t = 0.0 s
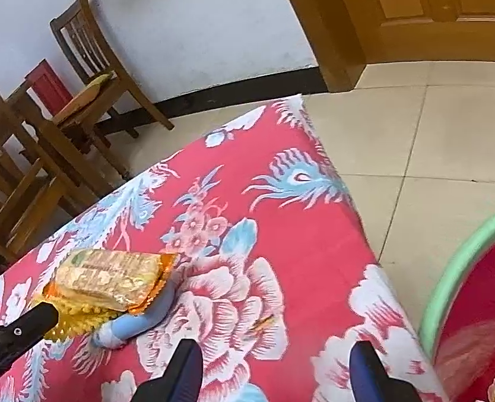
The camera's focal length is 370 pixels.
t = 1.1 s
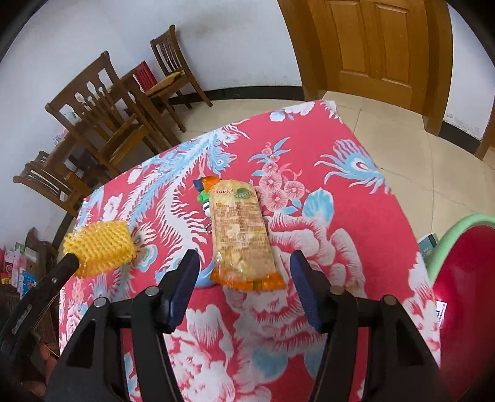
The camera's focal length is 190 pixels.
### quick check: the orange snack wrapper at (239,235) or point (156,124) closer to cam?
the orange snack wrapper at (239,235)

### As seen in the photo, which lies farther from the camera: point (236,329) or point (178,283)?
point (236,329)

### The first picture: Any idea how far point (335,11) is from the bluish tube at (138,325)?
138.5 cm

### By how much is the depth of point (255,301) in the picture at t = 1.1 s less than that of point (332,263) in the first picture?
7.4 cm

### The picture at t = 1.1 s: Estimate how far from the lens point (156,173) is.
27.6 cm

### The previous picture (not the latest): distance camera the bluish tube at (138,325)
23.3 cm

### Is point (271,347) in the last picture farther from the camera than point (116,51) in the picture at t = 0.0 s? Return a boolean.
false

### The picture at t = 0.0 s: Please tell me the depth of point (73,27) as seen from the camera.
164.4 cm

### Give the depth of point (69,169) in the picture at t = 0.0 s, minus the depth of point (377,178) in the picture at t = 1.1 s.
124.4 cm

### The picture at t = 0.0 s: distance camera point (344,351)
16.5 cm

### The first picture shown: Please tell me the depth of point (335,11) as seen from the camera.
126.2 cm

